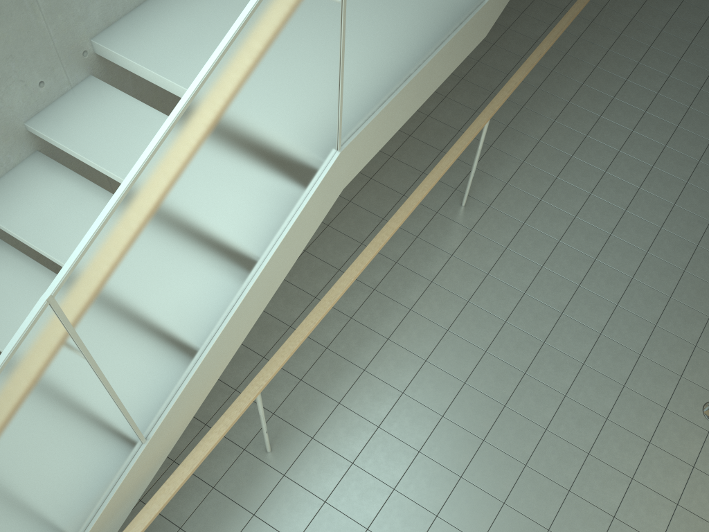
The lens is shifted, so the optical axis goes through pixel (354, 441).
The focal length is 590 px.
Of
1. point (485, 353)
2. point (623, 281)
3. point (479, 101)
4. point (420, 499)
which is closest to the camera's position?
point (420, 499)

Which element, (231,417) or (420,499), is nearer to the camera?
(231,417)

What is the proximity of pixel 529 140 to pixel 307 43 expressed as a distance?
3.79 meters

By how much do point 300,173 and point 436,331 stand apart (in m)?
2.01

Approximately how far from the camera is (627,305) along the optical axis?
4.56 m

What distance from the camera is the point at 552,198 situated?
16.3 feet

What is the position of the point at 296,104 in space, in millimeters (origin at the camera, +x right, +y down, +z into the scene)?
(-224, -1303, 2275)

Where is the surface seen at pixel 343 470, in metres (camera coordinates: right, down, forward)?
(-0.07, 0.18, 3.86)

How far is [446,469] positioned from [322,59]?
2.44 metres

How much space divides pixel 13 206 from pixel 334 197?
1.64m

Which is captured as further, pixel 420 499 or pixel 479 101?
pixel 479 101

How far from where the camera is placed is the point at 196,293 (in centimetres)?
237

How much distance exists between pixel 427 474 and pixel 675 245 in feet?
9.80

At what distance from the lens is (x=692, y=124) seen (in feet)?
17.9

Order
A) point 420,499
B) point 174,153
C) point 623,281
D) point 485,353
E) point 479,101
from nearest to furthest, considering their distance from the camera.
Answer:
1. point 174,153
2. point 420,499
3. point 485,353
4. point 623,281
5. point 479,101

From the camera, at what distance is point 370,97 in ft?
9.05

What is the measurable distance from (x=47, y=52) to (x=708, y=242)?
4873mm

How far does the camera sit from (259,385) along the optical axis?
10.2 ft

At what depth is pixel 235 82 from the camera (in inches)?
75.3

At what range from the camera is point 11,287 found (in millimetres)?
2981

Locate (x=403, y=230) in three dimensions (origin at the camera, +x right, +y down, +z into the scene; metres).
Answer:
(0.39, -1.71, 4.75)

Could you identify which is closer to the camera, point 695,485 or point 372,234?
point 695,485

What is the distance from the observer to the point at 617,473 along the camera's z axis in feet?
13.0
